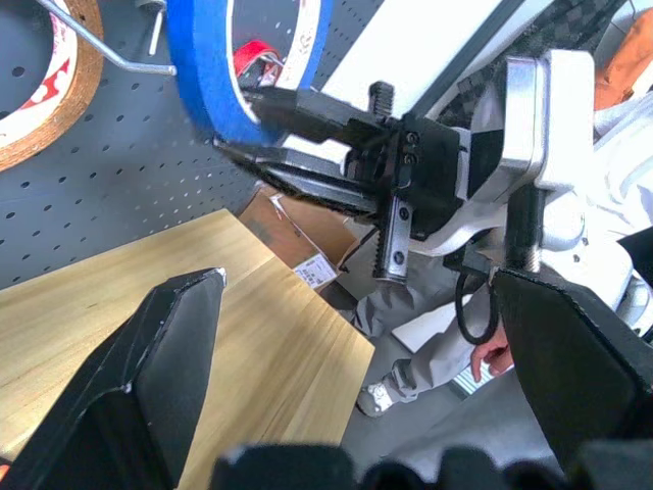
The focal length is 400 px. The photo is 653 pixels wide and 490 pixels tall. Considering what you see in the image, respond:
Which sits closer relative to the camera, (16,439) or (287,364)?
(16,439)

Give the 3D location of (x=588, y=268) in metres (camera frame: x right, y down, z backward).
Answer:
(0.145, 0.012, -0.221)

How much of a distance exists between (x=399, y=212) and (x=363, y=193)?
1.8 centimetres

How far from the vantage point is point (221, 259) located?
18.06 inches

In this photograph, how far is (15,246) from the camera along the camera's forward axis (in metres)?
0.281

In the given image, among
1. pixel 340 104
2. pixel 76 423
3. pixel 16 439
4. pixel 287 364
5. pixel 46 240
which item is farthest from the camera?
pixel 287 364

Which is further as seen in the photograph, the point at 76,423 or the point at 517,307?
the point at 517,307

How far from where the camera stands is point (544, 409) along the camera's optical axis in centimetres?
8.3

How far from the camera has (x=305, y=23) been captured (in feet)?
0.634

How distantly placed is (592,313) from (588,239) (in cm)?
16.3

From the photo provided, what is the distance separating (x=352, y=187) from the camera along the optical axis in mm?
179

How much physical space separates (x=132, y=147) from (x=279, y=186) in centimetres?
20.2

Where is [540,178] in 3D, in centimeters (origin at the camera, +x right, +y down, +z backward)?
(6.9, -2.2, -13.0)

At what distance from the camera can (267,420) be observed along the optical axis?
356 mm

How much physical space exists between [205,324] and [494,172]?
0.104 m

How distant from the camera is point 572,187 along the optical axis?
0.129 meters

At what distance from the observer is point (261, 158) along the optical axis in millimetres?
161

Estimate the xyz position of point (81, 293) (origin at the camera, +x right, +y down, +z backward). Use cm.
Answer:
(-19.5, 3.7, -31.8)

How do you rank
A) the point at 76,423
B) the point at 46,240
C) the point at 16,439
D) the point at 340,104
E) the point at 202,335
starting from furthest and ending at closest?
the point at 46,240, the point at 16,439, the point at 340,104, the point at 202,335, the point at 76,423

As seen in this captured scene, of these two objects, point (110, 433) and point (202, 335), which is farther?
point (202, 335)

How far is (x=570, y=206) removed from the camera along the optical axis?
0.196 metres

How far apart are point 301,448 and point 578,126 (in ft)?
0.424
